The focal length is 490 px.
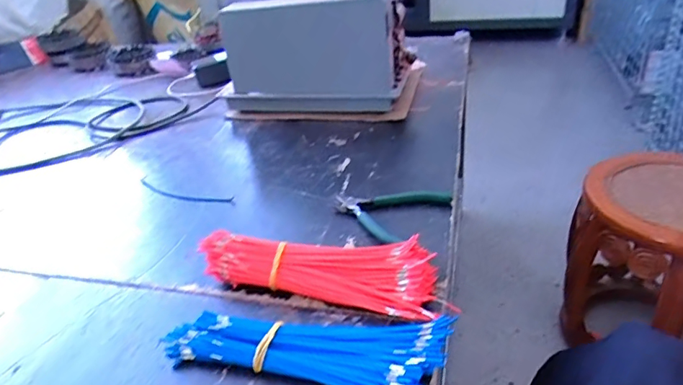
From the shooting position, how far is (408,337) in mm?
446

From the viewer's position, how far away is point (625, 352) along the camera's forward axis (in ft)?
1.367

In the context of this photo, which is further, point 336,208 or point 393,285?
point 336,208

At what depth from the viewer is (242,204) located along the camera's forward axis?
69.6 cm

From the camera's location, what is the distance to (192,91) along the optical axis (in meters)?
1.072

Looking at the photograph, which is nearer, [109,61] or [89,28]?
[109,61]

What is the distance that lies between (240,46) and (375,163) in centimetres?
33.3

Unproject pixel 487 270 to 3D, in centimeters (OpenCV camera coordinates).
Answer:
(37.1, 19.7, 125.3)

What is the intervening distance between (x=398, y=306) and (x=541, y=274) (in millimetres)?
912

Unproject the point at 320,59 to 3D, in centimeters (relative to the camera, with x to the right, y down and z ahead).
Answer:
(-3.6, -23.0, 85.3)

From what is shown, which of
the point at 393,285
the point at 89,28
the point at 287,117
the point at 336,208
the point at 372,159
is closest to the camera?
the point at 393,285

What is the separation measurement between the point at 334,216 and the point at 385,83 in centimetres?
30.9

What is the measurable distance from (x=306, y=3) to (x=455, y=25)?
1.766 m

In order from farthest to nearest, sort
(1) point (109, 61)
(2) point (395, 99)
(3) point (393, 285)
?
1. (1) point (109, 61)
2. (2) point (395, 99)
3. (3) point (393, 285)

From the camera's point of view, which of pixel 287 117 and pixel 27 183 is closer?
pixel 27 183

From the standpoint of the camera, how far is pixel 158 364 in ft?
1.521

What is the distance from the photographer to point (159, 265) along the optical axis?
23.83 inches

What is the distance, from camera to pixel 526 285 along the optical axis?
123.8cm

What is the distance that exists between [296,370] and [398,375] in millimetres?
89

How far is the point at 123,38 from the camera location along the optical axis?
2.059 metres

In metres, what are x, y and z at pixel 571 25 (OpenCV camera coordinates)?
(1.038, -0.752, 2.219)

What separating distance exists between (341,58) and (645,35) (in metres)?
1.262

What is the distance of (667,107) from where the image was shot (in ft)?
4.462
